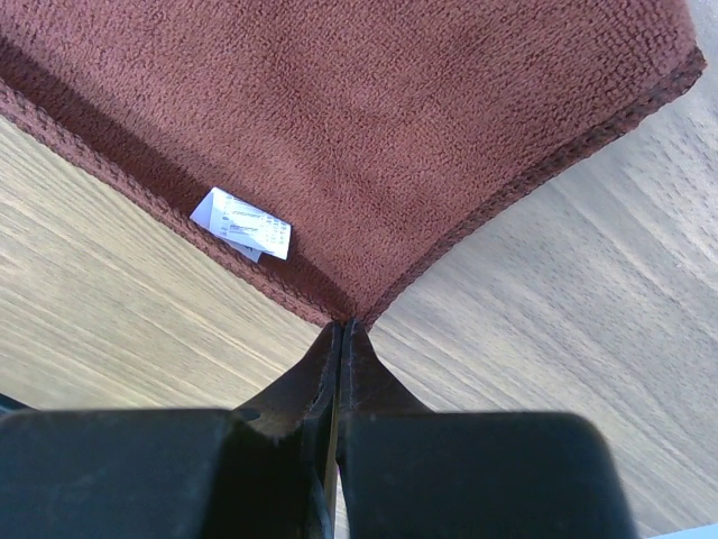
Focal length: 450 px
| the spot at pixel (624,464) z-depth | 213 millimeters |
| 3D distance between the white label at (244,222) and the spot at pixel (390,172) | 50 millimeters |
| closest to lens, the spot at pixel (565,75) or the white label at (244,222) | the spot at pixel (565,75) |
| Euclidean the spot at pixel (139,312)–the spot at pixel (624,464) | 235 millimeters |
